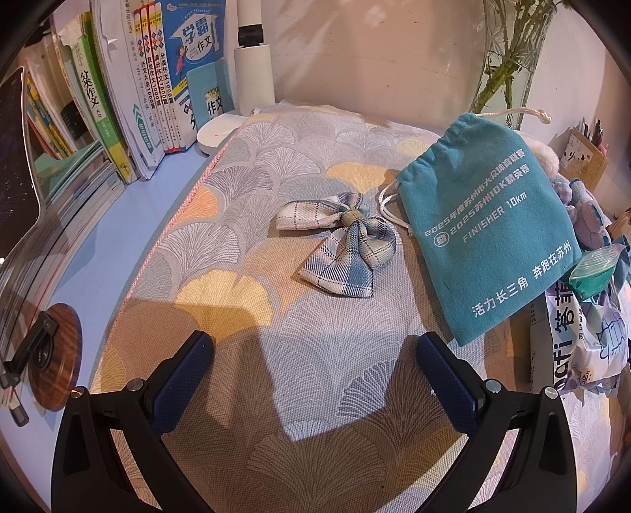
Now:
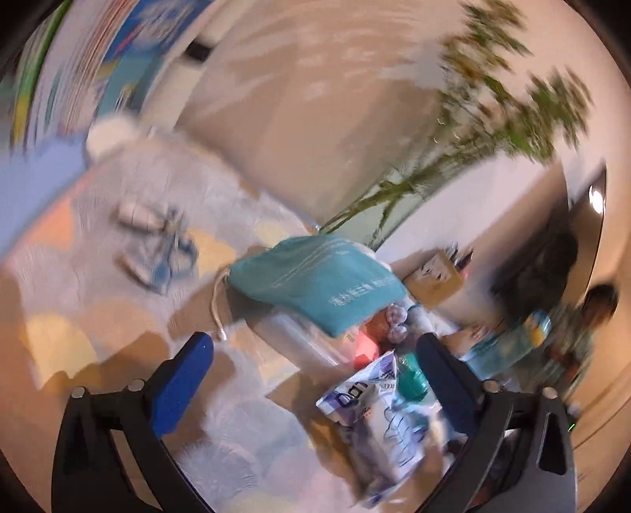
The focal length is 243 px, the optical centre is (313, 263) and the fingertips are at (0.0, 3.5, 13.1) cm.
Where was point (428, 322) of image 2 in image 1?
[590, 198]
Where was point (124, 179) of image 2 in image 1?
[250, 146]
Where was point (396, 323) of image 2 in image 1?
[565, 202]
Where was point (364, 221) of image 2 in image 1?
[492, 113]
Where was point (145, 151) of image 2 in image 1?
[259, 122]
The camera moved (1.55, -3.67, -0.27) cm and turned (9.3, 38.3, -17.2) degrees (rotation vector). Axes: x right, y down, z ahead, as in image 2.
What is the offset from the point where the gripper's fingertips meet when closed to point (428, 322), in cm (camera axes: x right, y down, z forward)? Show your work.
Match in image 1: (590, 198)
Lens distortion: too large to triangulate
Depth by eye ≈ 25.3 cm
Right of the camera ≈ 13.3 cm
Down from the camera ≈ 6.8 cm
From the fingertips = (right, down, depth) - fingertips = (13.3, 6.8, 25.3) - (0.0, 3.5, 13.1) = (13.3, 3.3, 12.2) cm
Between the fingers? no
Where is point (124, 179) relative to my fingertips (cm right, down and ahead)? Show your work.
Match in image 1: (250, 146)
Lens distortion: too large to triangulate
Depth by eye ≈ 14.6 cm
Right of the camera ≈ -15.6 cm
Down from the camera ≈ -6.9 cm
From the fingertips = (right, down, depth) - fingertips = (-15.6, -6.9, 14.6) - (0.0, 3.5, 13.1) = (-15.6, -10.4, 1.5) cm
Between the fingers? no
